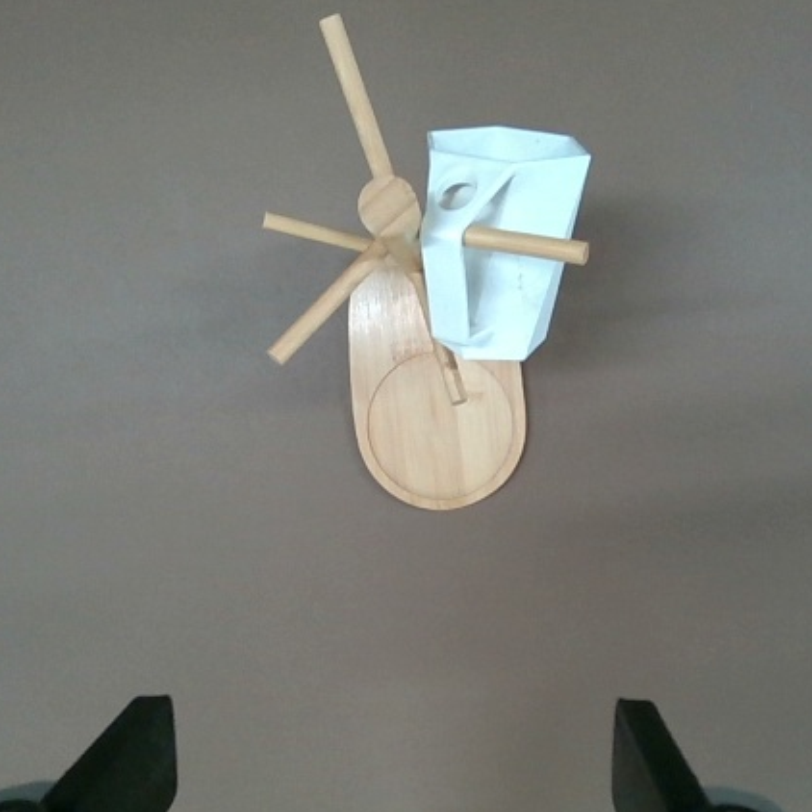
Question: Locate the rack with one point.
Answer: (435, 426)

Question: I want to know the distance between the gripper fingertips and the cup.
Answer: 0.260 metres

